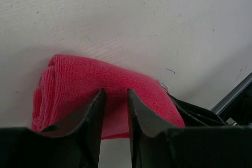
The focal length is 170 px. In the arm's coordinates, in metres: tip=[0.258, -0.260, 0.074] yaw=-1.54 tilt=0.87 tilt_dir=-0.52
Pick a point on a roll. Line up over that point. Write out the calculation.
Roll: pixel (82, 76)
Going straight down, the gripper lands at: (115, 91)
Gap right in the picture ≈ -0.028 m
Gap up in the picture ≈ 0.015 m
Picture right, in the arm's axes = (cos(yaw), sin(yaw)) = (cos(-1.54), sin(-1.54)) = (0.031, -1.000)
Picture up, in the arm's axes = (-sin(yaw), cos(yaw)) = (1.000, 0.031)
Move = gap right × picture right + gap up × picture up = -0.028 × (0.031, -1.000) + 0.015 × (1.000, 0.031) = (0.014, 0.028) m
Target = tip + move = (0.258, -0.260) + (0.014, 0.028) = (0.272, -0.232) m
Length of the move = √(0.014² + 0.028²) = 0.031 m
Already lined up (within 0.02 m)? 0.031 ≥ 0.02, so no
